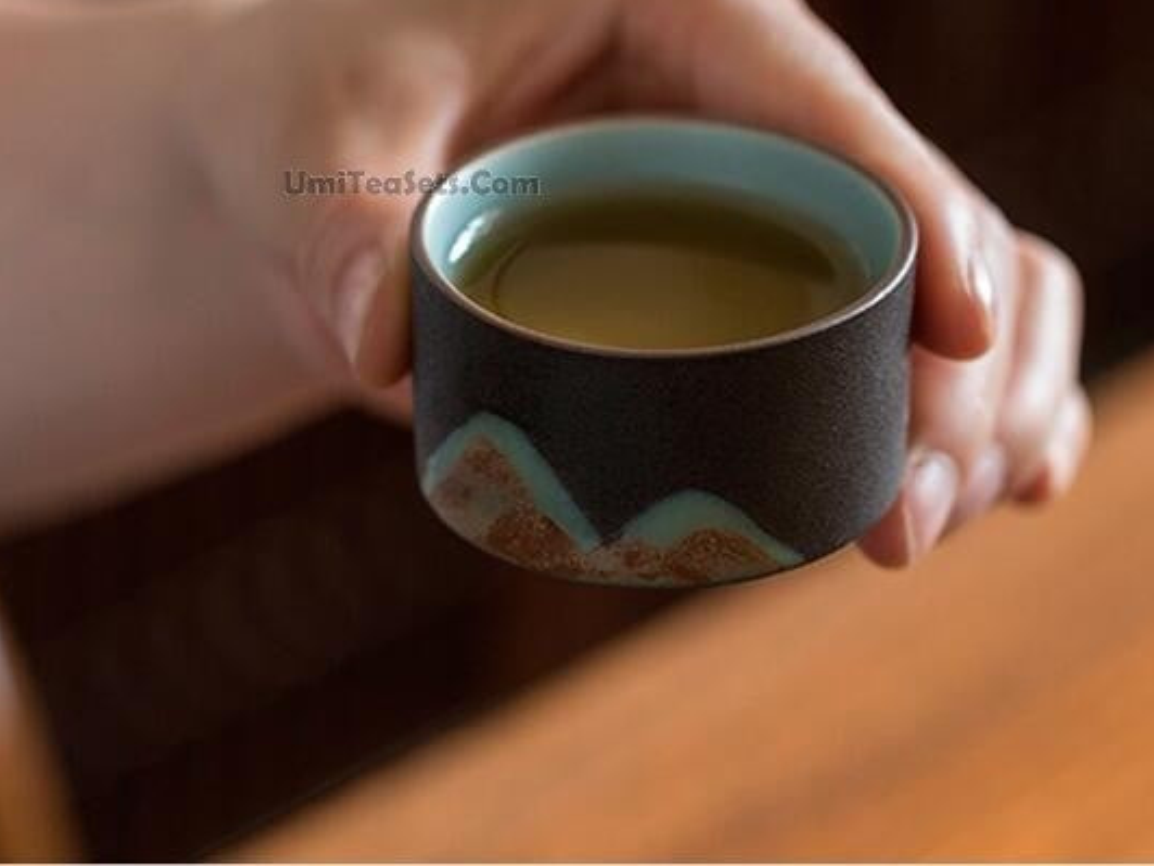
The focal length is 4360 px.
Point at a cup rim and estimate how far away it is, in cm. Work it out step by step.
Location: (677, 352)
Edges: (408, 239), (916, 244)
Size in the image = sqrt((916 - 408)**2 + (244 - 239)**2) = 508 px
Actual size ~ 6.8 cm
Depth = focal length * actual size / size in the image = 4360 * 6.8 / 508 = 58.4 cm
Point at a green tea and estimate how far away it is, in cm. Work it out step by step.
Location: (660, 268)
Edges: (460, 268), (864, 272)
Size in the image = sqrt((864 - 460)**2 + (272 - 268)**2) = 404 px
Actual size ~ 5.6 cm
Depth = focal length * actual size / size in the image = 4360 * 5.6 / 404 = 60.4 cm
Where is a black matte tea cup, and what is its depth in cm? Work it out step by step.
Location: (673, 409)
Edges: (413, 387), (907, 370)
Size in the image = sqrt((907 - 413)**2 + (387 - 370)**2) = 494 px
Actual size ~ 6.5 cm
Depth = focal length * actual size / size in the image = 4360 * 6.5 / 494 = 57.4 cm
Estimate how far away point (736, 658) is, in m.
0.773
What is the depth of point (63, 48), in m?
0.762
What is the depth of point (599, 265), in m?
0.606
